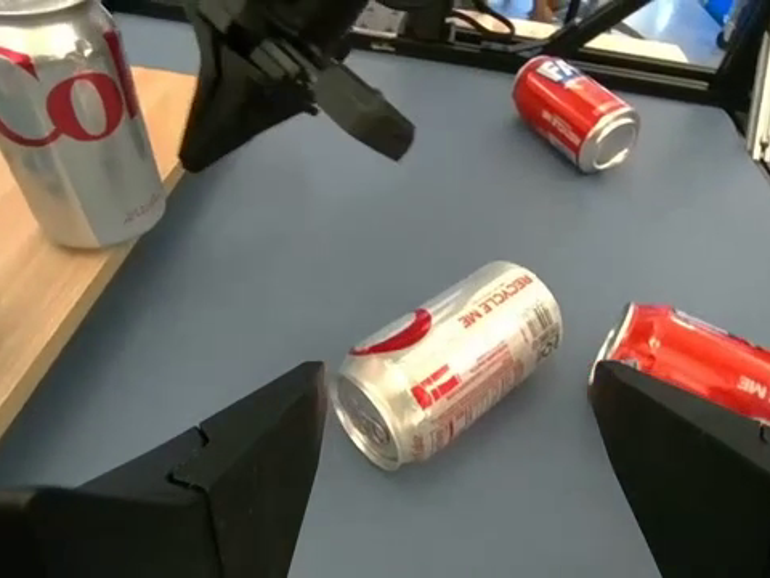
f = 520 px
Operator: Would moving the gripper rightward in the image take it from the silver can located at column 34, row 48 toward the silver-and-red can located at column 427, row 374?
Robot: Yes
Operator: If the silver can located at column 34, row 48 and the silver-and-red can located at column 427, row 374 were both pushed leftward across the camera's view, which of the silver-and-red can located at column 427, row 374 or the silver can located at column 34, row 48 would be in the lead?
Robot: The silver can
